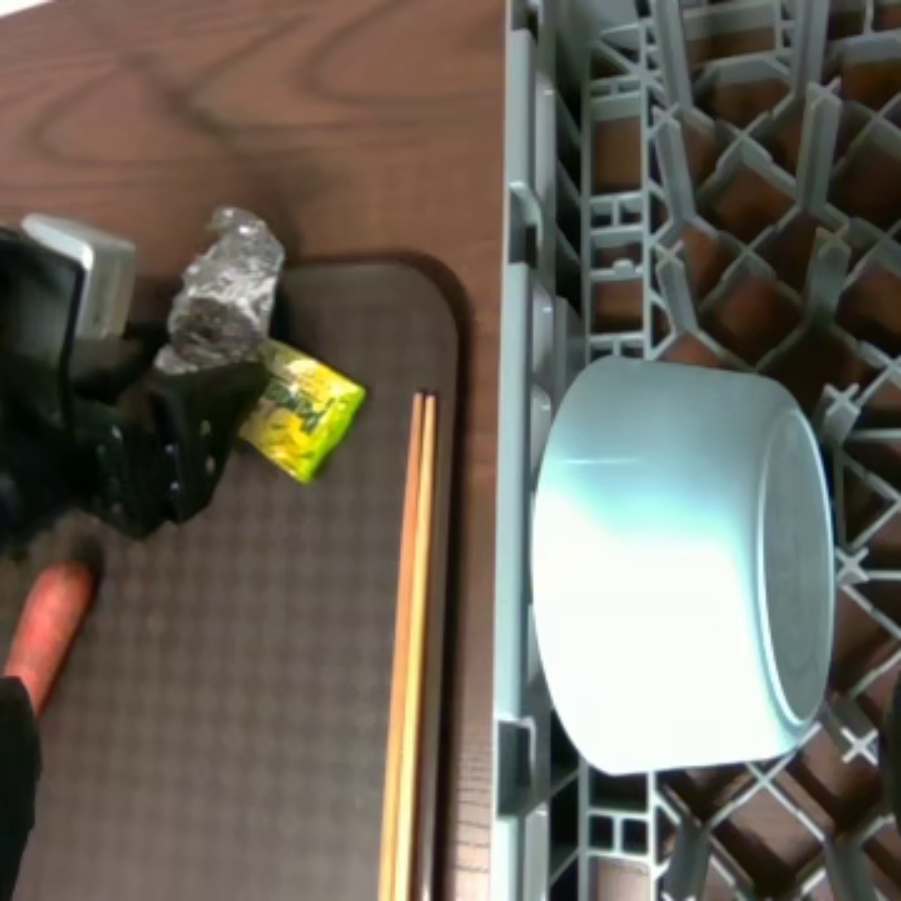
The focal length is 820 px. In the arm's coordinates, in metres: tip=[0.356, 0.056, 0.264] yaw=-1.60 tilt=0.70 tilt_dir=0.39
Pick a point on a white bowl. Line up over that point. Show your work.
White bowl: at (684, 596)
Where the gripper would land: (612, 680)
Error right in the picture ≈ 0.017 m
Error up in the picture ≈ 0.020 m
Picture right, in the arm's axes = (cos(yaw), sin(yaw)) = (cos(-1.60), sin(-1.60)) = (-0.029, -1.000)
Picture up, in the arm's axes = (-sin(yaw), cos(yaw)) = (1.000, -0.029)
Move = error right × picture right + error up × picture up = 0.017 × (-0.029, -1.000) + 0.020 × (1.000, -0.029) = (0.020, -0.018) m
Target = tip + move = (0.356, 0.056) + (0.020, -0.018) = (0.376, 0.038) m
Length of the move = √(0.020² + (-0.018)²) = 0.027 m
Lined up already (within 0.02 m)? 0.027 ≥ 0.02, so no
